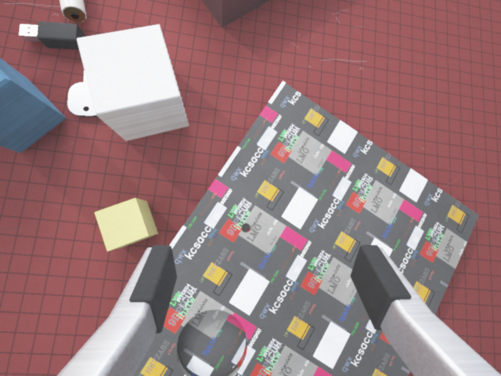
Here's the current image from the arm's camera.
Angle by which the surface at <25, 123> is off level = 90 degrees
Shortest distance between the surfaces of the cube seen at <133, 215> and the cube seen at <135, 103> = 0.044 metres
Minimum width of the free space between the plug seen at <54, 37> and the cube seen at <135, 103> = 0.030 metres
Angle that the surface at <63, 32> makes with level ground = 0 degrees
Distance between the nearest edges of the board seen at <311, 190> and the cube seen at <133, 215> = 0.012 metres
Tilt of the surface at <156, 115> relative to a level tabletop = 90 degrees
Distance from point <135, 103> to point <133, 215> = 0.063 metres
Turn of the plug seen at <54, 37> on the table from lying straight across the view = 1 degree
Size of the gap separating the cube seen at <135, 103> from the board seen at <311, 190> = 0.038 metres
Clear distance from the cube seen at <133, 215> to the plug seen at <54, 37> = 0.118 metres
